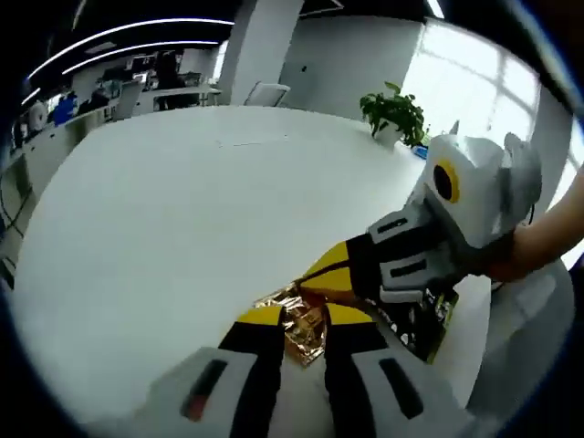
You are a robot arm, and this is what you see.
Input: Answer this for the image: the spot at pixel (421, 280) closer to the camera than the round white table at pixel (155, 237)? True or false?
Output: true
Input: Depth order question: does the crinkled gold foil packet at pixel (297, 318) come after the spot at pixel (265, 265) going away from the camera? True or false?
Output: false
Input: how about the spot at pixel (391, 261), is it farther than 8 cm from the camera
True or false?
Output: true
Input: Quick one: depth of the spot at pixel (261, 62)? Give it in cm. Roughly is fine. Number only.
Output: 203
Input: The crinkled gold foil packet at pixel (297, 318) is how far from the round white table at pixel (155, 237)? Give it in cm. Roughly is fine. Number only.
Output: 16
Input: What distance is there between the spot at pixel (261, 62) and the spot at pixel (421, 280)? Give it in cm. Roughly is fine. Number only.
Output: 301
